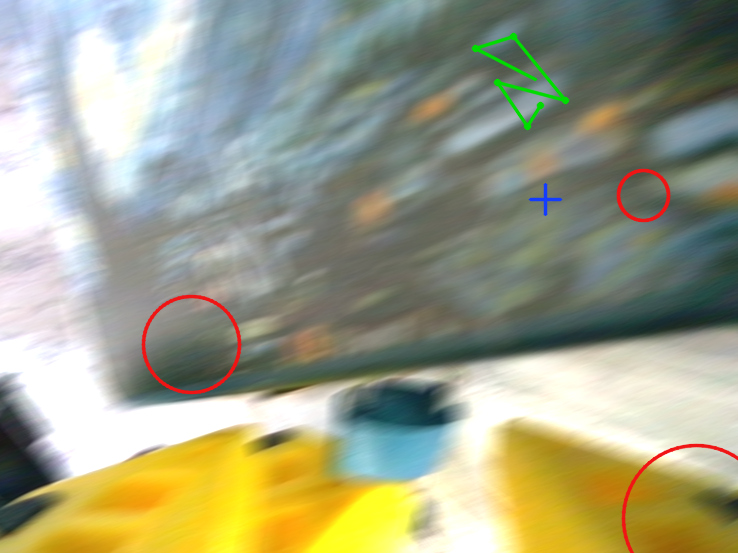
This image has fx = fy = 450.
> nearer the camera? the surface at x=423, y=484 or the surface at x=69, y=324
The surface at x=423, y=484.
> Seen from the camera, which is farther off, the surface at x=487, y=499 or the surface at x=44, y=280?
The surface at x=44, y=280.
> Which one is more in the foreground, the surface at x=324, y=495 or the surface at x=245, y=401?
The surface at x=324, y=495.
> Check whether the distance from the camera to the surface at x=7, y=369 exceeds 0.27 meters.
Yes.
